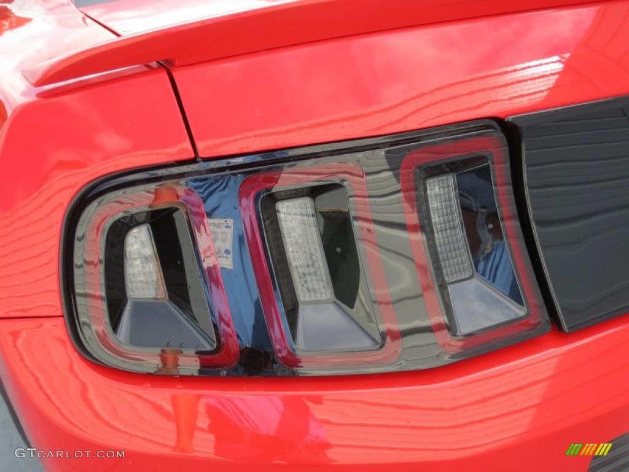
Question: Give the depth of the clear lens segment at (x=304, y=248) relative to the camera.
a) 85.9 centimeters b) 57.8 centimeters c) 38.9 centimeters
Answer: a

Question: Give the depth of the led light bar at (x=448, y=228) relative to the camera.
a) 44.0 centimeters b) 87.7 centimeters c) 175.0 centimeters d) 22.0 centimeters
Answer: b

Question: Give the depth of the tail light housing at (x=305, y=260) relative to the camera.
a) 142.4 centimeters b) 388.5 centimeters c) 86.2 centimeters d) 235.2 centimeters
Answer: c

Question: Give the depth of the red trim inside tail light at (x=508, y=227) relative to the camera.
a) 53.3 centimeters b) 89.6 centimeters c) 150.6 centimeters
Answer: b

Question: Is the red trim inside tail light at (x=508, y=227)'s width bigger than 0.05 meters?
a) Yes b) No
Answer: a

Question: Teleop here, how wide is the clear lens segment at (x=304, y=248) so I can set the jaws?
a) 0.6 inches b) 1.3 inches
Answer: b

